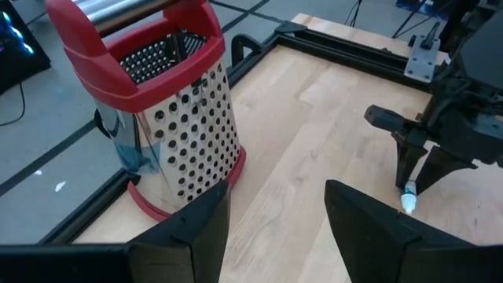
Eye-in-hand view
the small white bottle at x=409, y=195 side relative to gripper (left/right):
right
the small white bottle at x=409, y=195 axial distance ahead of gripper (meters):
0.199
